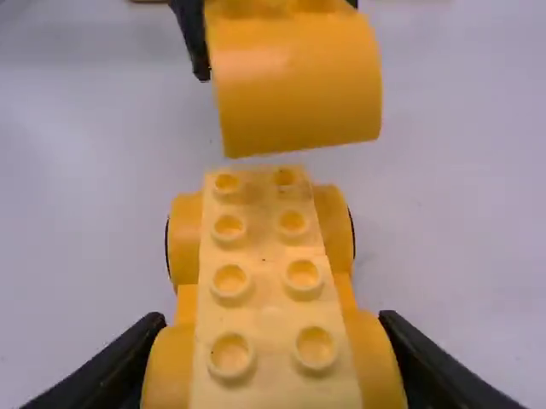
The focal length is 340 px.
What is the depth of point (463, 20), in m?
0.311
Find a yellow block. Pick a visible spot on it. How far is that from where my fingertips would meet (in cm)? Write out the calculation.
Where the fingertips would meet: pixel (276, 331), depth: about 9.5 cm
Yellow block: pixel (294, 63), depth: about 6.2 cm
Forward = object depth - fingertip depth = 6.2 - 9.5 = -3.3 cm
Right of the fingertips: about 0.3 cm
Down from the fingertips: about -6.2 cm
Straight-line distance = sqrt(forward^2 + right^2 + down^2) = sqrt((-3.3)^2 + 0.3^2 + (-6.2)^2) = 7.0 cm
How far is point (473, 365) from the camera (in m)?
0.102
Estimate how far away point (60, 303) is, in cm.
11.8
